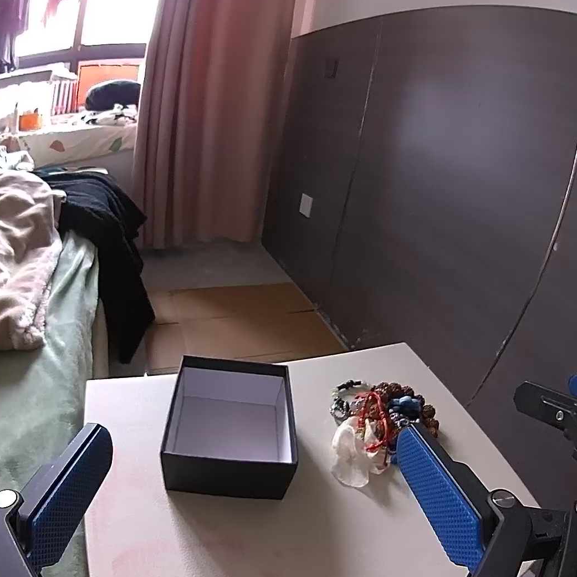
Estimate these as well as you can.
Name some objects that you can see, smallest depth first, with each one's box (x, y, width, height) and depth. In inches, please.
black open box: [161, 356, 137, 143], 13.0 in
black cloth: [34, 169, 121, 194], 29.2 in
black cloth: [85, 79, 56, 32], 52.8 in

